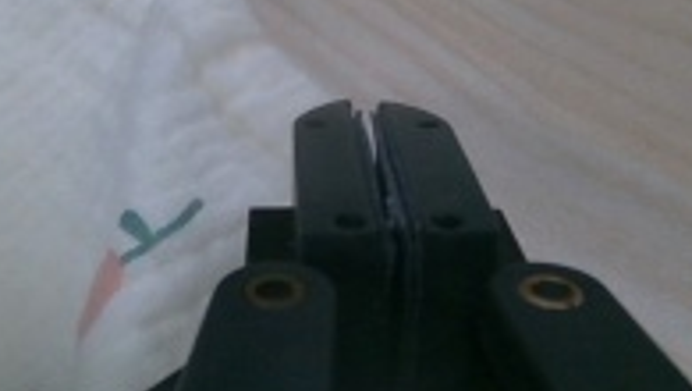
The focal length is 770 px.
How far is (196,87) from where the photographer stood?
126 mm

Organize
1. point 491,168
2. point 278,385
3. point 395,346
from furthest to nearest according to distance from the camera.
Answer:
point 491,168
point 395,346
point 278,385

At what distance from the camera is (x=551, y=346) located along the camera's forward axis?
6.4 cm

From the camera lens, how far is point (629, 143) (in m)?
0.123

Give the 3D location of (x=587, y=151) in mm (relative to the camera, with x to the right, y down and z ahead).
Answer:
(38, -7, 124)

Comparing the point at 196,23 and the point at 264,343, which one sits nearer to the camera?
the point at 264,343

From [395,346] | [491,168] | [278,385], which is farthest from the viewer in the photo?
[491,168]

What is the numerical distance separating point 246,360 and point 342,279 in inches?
0.72

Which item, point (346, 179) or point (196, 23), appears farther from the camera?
point (196, 23)

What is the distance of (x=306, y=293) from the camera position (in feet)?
0.230

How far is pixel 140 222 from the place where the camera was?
0.363 ft

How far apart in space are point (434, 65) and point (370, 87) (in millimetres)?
12

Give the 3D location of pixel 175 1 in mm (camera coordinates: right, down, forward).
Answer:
(-33, -37, 143)

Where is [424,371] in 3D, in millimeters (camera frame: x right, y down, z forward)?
(7, 17, 79)

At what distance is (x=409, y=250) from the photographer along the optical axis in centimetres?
7.9

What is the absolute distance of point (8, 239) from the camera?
5.24 inches

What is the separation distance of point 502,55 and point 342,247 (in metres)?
0.069

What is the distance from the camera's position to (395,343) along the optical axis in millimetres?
81

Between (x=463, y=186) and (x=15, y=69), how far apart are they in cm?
10.4

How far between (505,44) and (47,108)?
85 mm

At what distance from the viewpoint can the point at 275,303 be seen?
0.224 ft

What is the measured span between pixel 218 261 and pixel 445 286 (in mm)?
35

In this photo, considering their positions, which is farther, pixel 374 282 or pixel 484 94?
pixel 484 94
